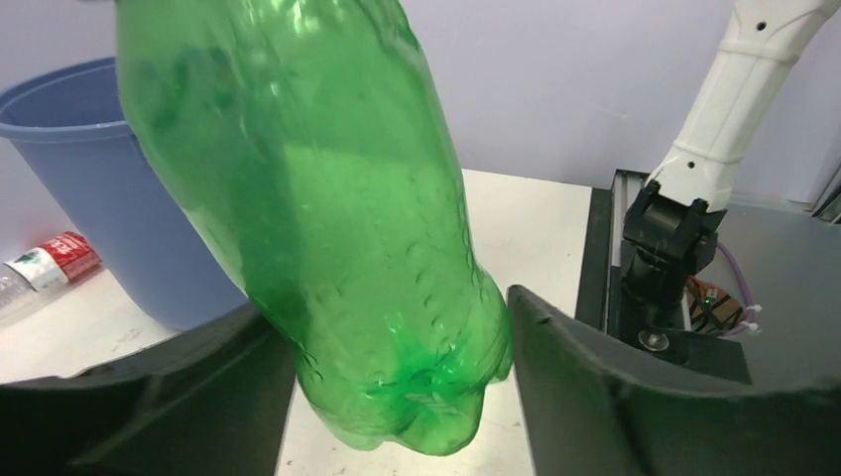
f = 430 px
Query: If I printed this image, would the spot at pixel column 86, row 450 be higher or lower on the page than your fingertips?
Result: Lower
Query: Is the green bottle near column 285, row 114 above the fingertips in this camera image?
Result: Yes
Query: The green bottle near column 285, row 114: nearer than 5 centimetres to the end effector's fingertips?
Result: No
